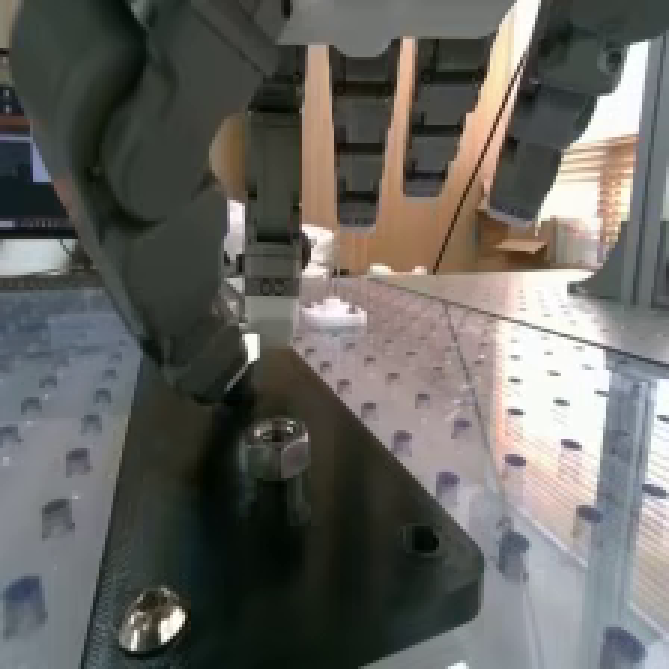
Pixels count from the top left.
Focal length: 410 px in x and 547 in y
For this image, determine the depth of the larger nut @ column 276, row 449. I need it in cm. Estimated at 8.0 centimeters.
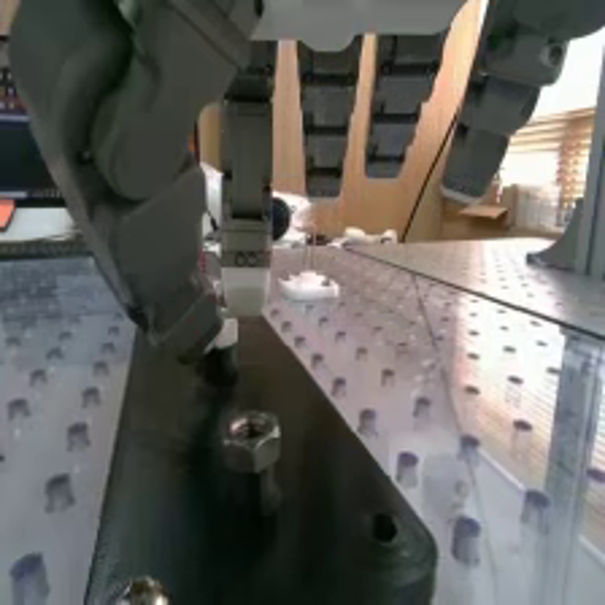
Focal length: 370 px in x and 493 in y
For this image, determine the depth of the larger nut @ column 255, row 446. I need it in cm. Estimated at 8.1 centimeters.
